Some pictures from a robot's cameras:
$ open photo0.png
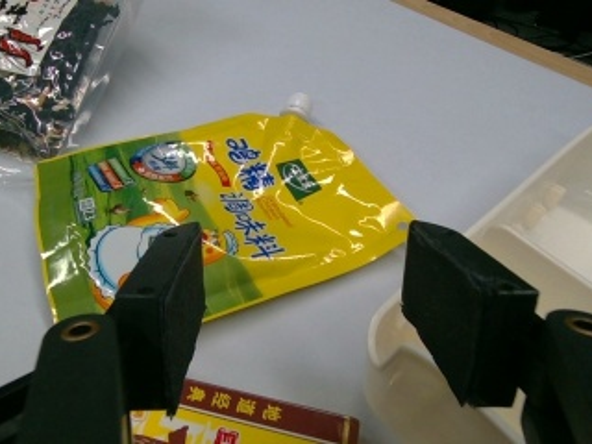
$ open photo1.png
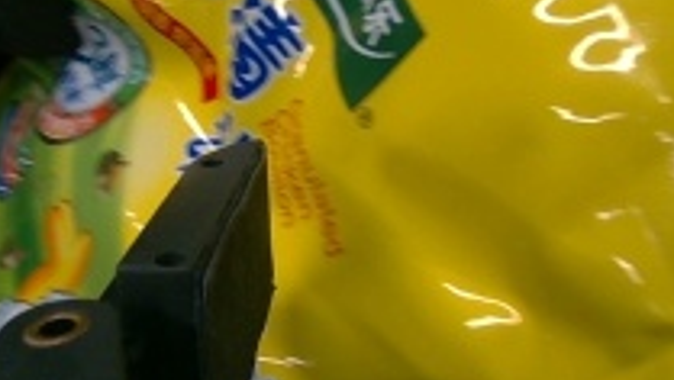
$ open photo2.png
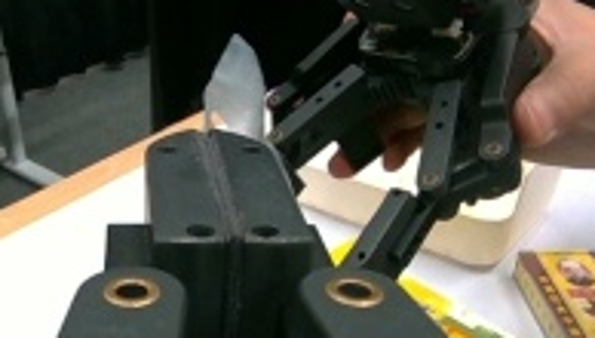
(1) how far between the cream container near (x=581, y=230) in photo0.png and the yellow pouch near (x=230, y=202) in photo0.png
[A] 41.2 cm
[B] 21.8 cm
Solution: B
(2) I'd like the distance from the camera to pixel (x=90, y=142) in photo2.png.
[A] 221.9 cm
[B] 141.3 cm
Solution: A
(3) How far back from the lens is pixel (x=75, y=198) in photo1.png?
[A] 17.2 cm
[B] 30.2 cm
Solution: A
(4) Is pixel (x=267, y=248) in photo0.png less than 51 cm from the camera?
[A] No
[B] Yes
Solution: B
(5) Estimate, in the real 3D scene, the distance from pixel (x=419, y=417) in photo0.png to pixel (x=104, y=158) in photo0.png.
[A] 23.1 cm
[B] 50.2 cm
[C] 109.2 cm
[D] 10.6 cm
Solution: A
